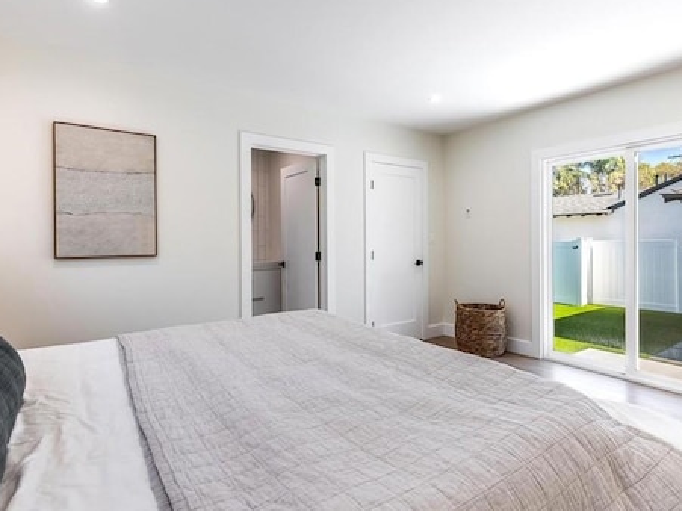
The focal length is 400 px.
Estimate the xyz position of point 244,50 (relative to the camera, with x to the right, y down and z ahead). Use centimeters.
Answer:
(-66, -141, 278)

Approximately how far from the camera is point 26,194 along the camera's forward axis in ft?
8.82

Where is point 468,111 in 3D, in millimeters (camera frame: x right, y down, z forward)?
(1298, -1466, 4025)

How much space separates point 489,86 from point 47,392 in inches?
141

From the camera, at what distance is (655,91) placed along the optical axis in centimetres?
313

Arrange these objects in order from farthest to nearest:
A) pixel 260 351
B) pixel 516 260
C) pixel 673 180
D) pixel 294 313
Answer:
pixel 516 260 → pixel 673 180 → pixel 294 313 → pixel 260 351

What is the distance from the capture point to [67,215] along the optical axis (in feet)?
9.12

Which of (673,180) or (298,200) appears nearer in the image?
(673,180)

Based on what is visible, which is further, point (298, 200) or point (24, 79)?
point (298, 200)

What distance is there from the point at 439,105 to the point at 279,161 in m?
2.23

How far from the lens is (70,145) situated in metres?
2.80

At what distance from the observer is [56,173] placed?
9.04 feet

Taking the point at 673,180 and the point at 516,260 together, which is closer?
the point at 673,180

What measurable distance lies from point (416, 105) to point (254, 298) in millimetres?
2783

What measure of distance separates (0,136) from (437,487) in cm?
325

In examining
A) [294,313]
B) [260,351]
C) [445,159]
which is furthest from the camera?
[445,159]

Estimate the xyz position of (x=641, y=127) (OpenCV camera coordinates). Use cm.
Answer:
(248, -105, 321)

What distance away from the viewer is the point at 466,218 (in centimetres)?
471

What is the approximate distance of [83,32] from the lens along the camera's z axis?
8.42 feet

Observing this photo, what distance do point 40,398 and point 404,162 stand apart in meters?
4.04

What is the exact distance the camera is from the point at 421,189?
15.8 feet

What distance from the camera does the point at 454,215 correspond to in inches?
192

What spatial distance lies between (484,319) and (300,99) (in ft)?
9.33
